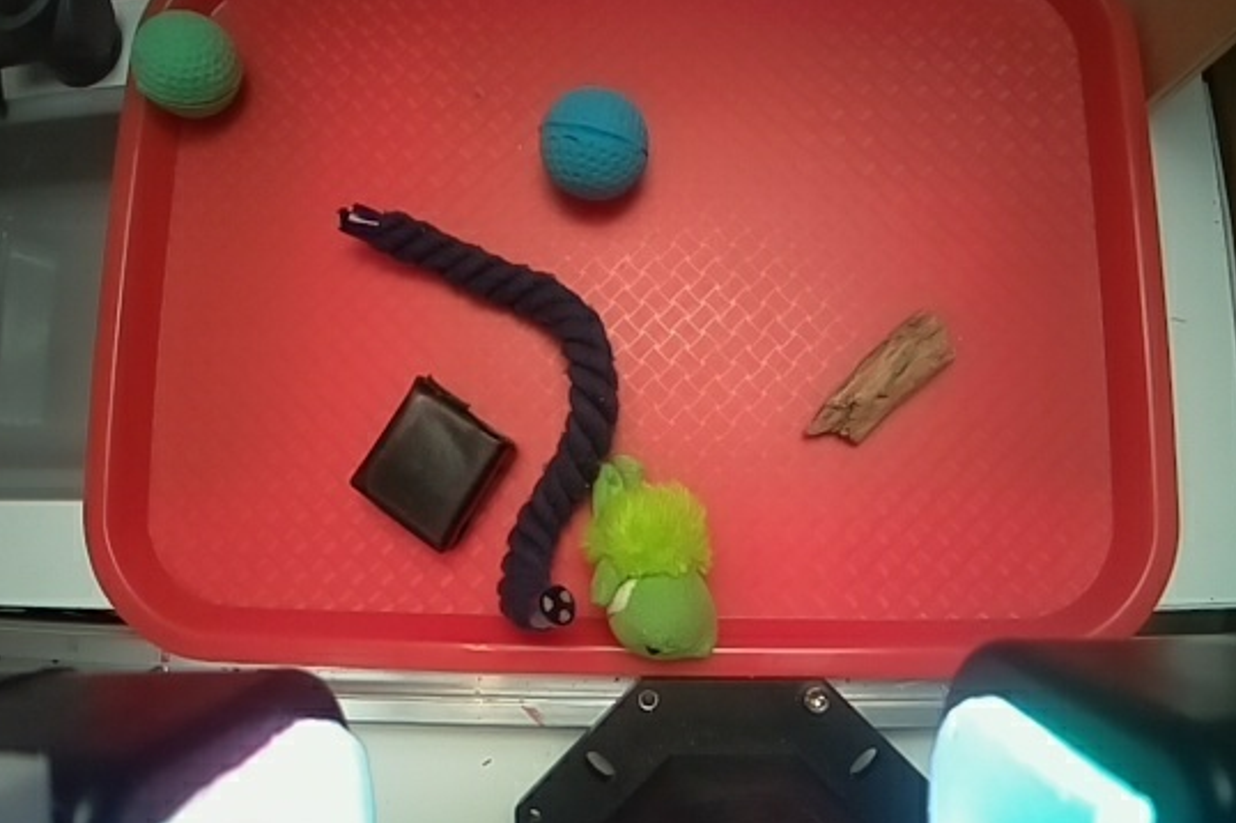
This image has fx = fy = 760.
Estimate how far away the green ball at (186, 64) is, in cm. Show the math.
True size ≈ 4.2 cm
Edges: (129, 64), (240, 64)
Size in pixels = 240 - 129 = 111 px
Depth = focal length * true size / size in pixels = 760 * 4.2 / 111 = 28.8 cm
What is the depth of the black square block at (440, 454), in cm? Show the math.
True size ≈ 4.7 cm
Edges: (397, 520), (469, 410)
Size in pixels = sqrt((469 - 397)^2 + (520 - 410)^2) = 131 px
Depth = focal length * true size / size in pixels = 760 * 4.7 / 131 = 27.3 cm
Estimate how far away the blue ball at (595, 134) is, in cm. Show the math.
True size ≈ 4.1 cm
Edges: (595, 88), (595, 201)
Size in pixels = 201 - 88 = 113 px
Depth = focal length * true size / size in pixels = 760 * 4.1 / 113 = 27.6 cm
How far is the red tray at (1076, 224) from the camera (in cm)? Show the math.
True size ≈ 40.6 cm
Edges: (101, 287), (1160, 298)
Size in pixels = sqrt((1160 - 101)^2 + (298 - 287)^2) = 1059 px
Depth = focal length * true size / size in pixels = 760 * 40.6 / 1059 = 29.1 cm
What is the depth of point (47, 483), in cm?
29.9
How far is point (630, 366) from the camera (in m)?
0.289
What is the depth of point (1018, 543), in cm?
28.1
